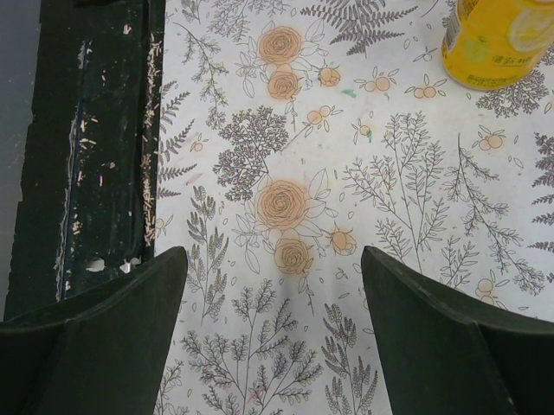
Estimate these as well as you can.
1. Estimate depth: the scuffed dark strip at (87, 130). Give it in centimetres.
Roughly 32.5 centimetres.
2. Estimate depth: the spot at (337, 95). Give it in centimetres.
28.0 centimetres from the camera.
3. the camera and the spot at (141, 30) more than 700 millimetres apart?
No.
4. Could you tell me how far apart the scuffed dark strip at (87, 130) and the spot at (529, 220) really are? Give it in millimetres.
About 378 millimetres.
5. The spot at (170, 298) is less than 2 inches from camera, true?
No.
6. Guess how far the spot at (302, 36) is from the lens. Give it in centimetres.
I'd estimate 29.9 centimetres.
